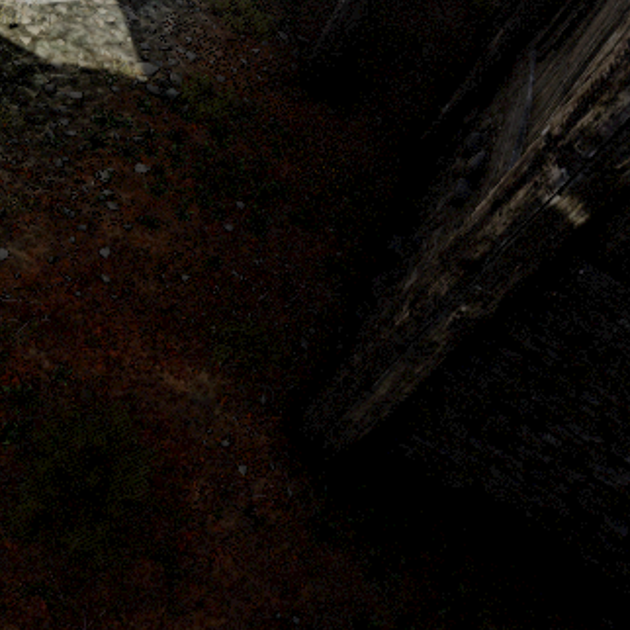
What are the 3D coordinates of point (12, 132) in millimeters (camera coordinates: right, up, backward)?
(-3143, 1904, -6358)

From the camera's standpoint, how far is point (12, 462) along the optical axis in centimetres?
461

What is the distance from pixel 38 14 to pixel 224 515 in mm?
6461

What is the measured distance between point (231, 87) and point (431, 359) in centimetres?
504

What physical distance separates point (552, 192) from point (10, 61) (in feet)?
20.5

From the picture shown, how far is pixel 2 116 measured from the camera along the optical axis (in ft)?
21.1

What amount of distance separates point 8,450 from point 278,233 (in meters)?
3.58

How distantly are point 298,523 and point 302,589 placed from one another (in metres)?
0.51

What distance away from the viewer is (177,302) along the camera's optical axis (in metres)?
5.96

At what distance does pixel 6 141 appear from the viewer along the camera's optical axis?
20.5 feet

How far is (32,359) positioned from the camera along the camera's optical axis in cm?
510

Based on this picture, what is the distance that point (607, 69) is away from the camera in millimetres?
3257

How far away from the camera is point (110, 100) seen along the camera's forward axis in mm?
7161

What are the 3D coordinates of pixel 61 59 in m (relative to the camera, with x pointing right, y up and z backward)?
(-3.00, 3.02, -7.22)

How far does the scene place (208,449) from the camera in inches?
207

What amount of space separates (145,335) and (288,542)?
218 cm

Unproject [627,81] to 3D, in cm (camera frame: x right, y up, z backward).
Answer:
(157, 119, -317)

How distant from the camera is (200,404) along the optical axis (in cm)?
545
